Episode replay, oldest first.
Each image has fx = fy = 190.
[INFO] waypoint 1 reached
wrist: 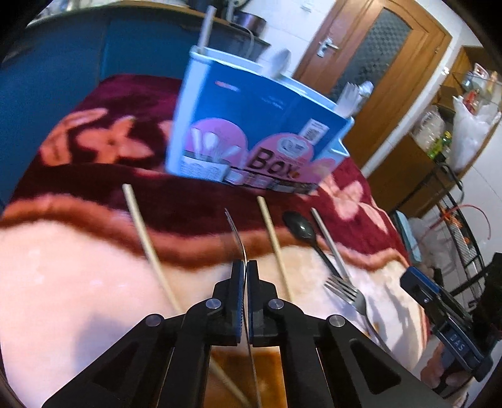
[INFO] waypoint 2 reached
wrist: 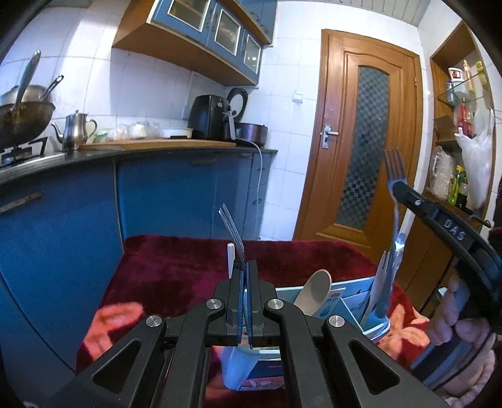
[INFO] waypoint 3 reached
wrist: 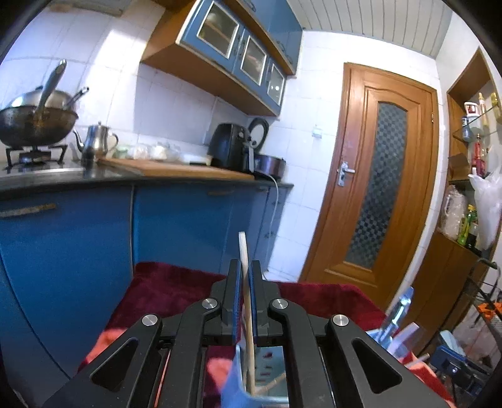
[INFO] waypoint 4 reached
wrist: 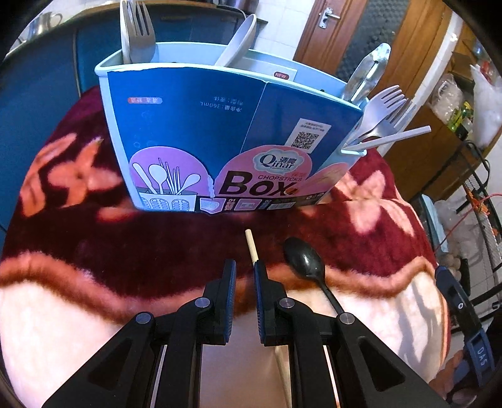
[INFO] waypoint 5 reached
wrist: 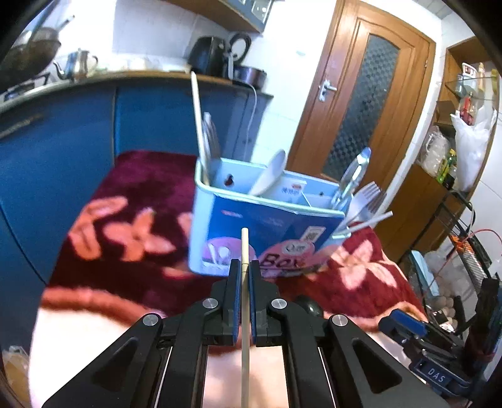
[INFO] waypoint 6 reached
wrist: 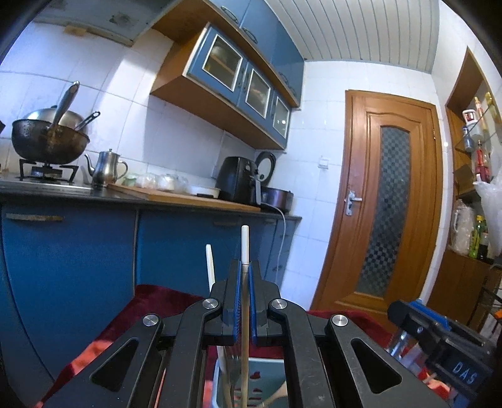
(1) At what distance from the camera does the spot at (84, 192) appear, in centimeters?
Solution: ~31.1 cm.
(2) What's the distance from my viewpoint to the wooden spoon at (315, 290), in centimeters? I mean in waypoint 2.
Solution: ~14.9 cm.
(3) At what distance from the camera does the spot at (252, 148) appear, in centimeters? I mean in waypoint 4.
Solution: ~9.5 cm.
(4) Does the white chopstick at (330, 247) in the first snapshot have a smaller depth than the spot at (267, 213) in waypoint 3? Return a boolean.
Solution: True
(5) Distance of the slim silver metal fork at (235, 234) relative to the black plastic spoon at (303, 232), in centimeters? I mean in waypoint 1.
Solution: ~6.8 cm.
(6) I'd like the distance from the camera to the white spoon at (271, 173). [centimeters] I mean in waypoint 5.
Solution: ~18.7 cm.
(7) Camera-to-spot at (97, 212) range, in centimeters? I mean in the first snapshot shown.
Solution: ~11.7 cm.
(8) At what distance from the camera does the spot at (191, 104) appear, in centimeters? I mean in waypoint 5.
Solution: ~64.6 cm.
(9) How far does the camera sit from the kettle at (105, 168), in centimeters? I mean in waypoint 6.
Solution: ~64.1 cm.
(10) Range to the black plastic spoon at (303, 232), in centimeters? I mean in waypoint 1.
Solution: ~18.2 cm.
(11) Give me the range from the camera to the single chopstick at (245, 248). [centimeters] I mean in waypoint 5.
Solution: ~12.7 cm.
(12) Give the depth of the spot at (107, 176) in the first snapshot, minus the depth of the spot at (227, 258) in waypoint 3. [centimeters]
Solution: -82.1 cm.
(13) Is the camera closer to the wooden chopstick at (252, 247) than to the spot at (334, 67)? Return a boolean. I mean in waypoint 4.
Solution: True
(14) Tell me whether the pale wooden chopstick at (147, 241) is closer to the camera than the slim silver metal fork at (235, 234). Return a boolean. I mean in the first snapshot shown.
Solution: True
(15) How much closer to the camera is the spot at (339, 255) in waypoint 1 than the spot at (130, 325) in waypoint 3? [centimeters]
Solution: 3.9 cm.
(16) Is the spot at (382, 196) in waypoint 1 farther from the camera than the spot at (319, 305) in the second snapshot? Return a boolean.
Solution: True
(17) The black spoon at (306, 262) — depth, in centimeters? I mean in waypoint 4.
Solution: ~13.9 cm.
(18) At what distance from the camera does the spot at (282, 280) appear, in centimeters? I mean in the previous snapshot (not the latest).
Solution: ~23.0 cm.
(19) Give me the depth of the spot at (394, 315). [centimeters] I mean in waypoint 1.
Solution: ~16.6 cm.
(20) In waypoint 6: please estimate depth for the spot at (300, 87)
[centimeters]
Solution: ~143.1 cm.
